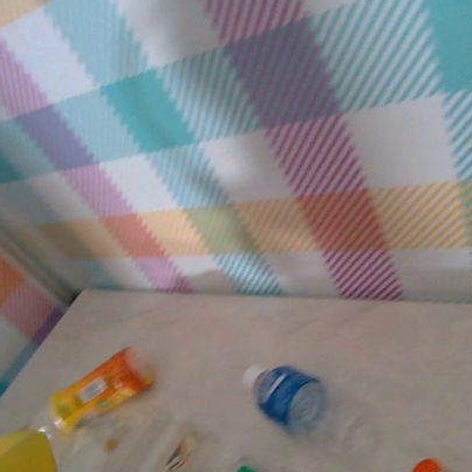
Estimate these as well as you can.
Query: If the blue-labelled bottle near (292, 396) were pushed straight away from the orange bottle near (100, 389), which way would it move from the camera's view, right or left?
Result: Right.
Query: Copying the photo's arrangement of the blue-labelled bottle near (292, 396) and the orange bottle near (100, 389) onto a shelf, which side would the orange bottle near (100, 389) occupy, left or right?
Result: Left.
